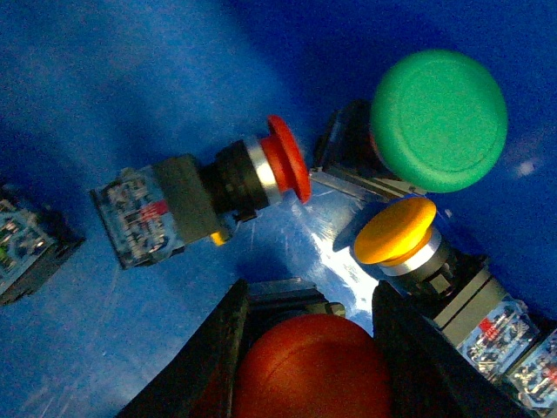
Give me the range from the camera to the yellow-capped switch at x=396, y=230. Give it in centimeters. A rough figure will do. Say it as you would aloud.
thirteen centimetres
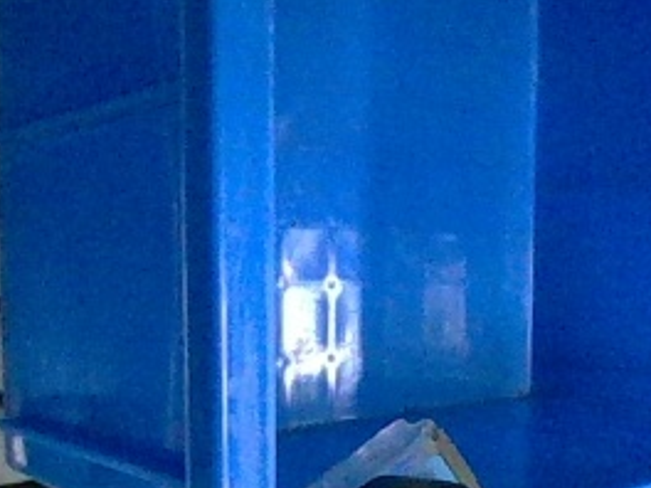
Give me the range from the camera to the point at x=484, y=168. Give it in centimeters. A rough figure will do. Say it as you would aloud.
fifty-three centimetres
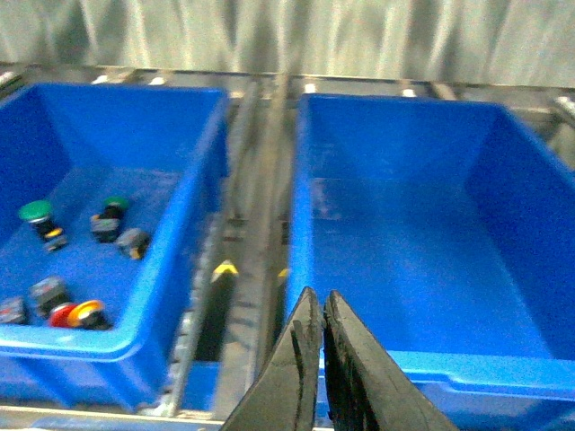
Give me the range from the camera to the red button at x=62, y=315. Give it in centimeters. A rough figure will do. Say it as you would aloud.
forty-three centimetres
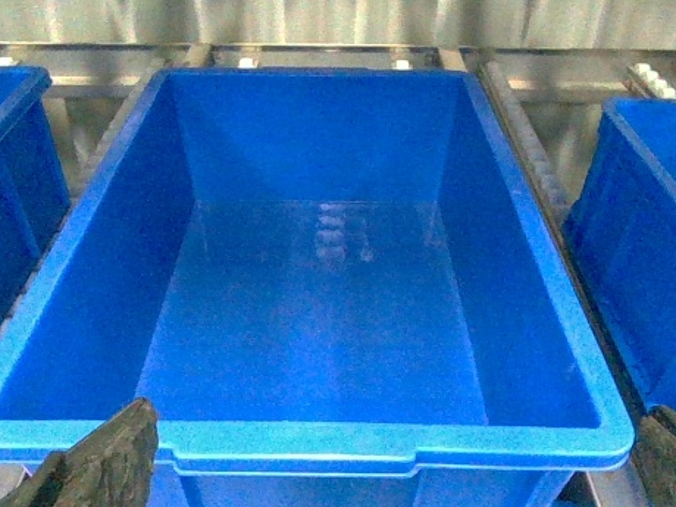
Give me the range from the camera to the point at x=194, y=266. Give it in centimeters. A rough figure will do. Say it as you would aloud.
sixty-five centimetres
